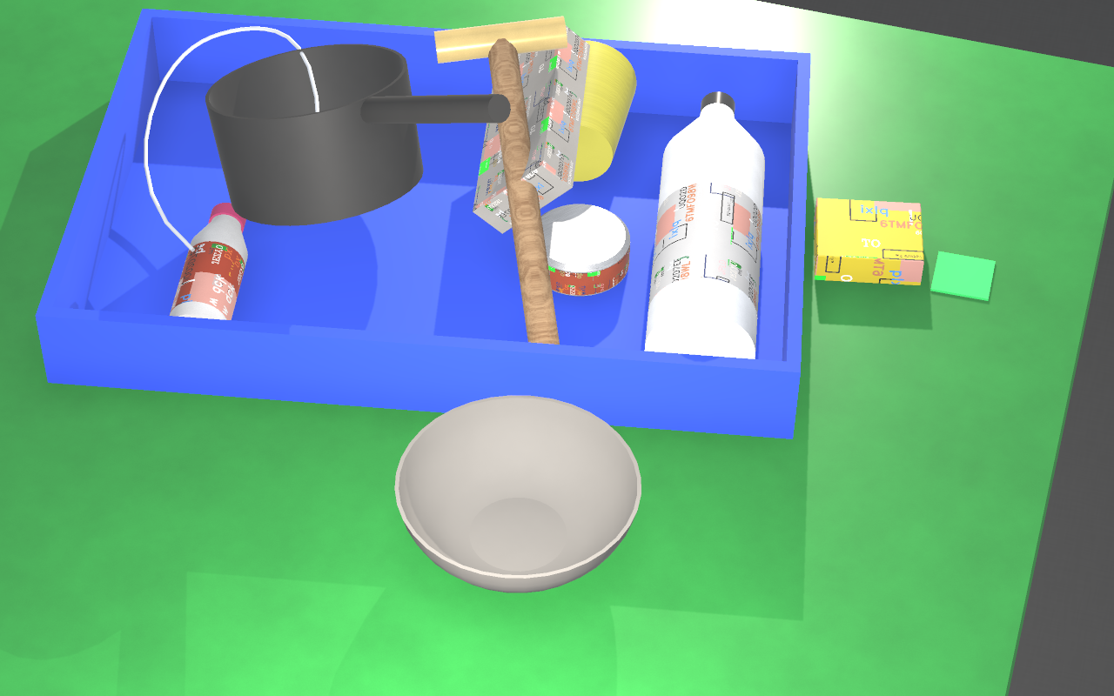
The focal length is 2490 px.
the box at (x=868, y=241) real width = 0.1 metres
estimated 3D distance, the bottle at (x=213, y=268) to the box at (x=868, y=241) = 0.5 metres
